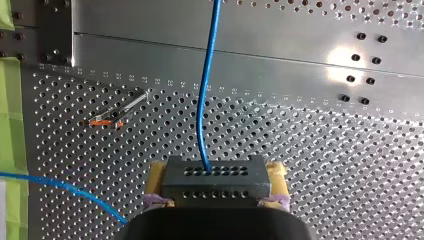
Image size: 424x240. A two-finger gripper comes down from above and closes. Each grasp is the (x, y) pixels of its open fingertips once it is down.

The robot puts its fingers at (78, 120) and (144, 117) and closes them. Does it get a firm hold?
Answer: Yes

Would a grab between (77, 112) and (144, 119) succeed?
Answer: Yes

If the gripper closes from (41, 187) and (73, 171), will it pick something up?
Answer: No

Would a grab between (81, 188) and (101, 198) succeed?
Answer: No

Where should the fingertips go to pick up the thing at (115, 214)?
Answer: [[88, 201], [89, 182]]

